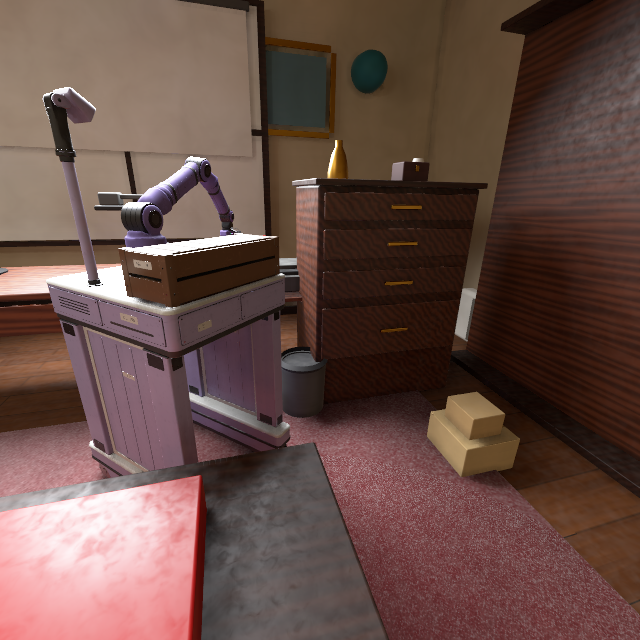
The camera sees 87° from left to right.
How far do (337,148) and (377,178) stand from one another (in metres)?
1.841

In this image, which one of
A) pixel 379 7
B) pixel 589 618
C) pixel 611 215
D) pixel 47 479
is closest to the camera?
pixel 589 618

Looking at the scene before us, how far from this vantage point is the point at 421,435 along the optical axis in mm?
1867

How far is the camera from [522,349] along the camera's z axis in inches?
90.15

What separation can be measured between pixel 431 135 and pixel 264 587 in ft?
12.840

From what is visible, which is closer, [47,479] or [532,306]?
[47,479]

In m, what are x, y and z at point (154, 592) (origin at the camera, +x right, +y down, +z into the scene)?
(-0.288, 0.474, 0.587)

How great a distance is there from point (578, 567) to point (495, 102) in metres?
3.008

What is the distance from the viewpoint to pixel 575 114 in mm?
1833

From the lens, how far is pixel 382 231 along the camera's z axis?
1.806 m

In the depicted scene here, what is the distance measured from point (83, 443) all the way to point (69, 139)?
148.3 centimetres

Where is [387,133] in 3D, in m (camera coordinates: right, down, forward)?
(0.675, -1.864, 3.374)

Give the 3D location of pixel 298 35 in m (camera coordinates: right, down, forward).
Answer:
(-0.185, -2.442, 2.898)

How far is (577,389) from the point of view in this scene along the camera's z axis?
194.3 centimetres

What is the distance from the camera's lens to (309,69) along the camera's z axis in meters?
2.957

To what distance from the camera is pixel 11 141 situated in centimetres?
253.3

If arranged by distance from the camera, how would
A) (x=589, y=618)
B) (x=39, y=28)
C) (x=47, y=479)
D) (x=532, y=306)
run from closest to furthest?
(x=589, y=618), (x=47, y=479), (x=532, y=306), (x=39, y=28)

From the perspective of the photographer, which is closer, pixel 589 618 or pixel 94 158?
pixel 589 618

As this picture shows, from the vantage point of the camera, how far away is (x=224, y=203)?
198.1 cm

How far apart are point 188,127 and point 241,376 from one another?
2298mm

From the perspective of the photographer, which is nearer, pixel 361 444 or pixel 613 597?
pixel 613 597

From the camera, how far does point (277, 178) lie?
3246 millimetres

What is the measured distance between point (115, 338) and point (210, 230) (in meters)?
2.209
